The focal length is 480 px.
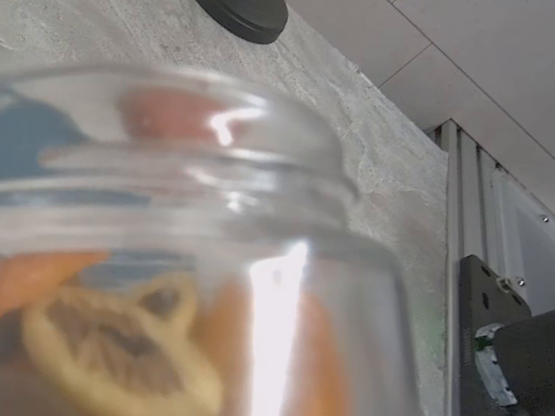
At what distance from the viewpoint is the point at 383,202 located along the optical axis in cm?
45.7

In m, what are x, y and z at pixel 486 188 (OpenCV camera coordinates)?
(0.199, -0.019, 0.603)

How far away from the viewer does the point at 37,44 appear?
0.258 meters

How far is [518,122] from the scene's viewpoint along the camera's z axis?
0.646 meters

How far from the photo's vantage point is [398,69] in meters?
0.628

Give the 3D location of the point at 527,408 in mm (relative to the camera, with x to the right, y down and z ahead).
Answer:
(146, 118, 378)

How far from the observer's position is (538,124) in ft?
2.114

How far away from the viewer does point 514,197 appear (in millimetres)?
646

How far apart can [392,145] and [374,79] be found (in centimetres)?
13.7

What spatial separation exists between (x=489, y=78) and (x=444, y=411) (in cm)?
37.6

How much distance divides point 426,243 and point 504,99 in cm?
24.1

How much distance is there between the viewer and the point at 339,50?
61.9cm

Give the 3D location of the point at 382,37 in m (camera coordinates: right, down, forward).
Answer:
(0.105, -0.178, 0.610)

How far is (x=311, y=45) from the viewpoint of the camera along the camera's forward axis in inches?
20.81

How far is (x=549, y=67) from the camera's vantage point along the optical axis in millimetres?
608
